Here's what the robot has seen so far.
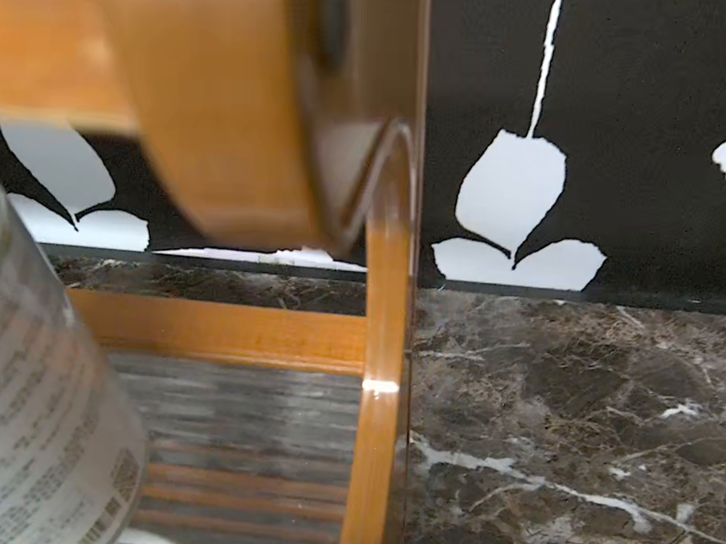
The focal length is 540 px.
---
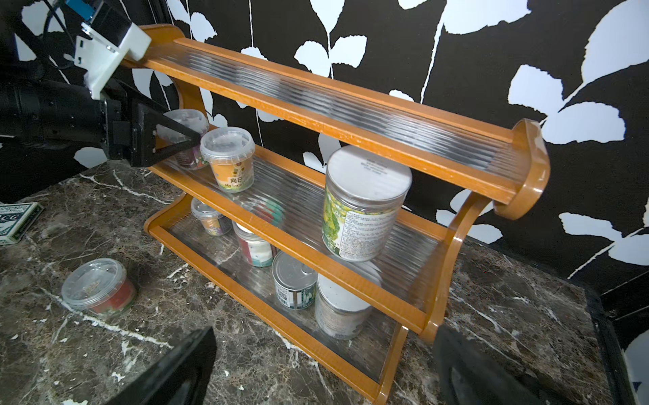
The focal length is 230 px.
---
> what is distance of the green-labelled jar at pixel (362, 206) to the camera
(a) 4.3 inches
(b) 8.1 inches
b
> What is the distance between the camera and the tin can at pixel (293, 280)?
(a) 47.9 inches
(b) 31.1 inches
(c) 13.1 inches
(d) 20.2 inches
c
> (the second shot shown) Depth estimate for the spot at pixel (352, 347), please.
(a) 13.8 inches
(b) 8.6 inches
a
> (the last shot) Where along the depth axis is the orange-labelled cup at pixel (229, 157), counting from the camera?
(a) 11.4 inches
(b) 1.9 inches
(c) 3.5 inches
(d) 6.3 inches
a
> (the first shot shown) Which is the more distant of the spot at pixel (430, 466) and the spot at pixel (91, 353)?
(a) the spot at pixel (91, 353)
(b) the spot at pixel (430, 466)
b
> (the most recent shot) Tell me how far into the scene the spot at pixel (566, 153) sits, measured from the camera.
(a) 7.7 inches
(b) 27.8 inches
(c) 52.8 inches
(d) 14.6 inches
d
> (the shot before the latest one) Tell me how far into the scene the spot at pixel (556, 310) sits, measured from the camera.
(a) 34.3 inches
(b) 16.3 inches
b
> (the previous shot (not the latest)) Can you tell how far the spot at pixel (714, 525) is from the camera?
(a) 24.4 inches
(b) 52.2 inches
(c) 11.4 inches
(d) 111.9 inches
c
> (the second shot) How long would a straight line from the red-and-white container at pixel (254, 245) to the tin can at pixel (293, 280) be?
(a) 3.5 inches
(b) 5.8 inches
a
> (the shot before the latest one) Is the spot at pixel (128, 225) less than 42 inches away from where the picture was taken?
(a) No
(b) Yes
b
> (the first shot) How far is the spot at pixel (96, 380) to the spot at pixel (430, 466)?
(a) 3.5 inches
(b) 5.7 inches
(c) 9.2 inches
c
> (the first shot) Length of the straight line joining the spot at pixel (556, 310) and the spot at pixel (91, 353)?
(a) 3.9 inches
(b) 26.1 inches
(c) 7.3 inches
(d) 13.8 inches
d
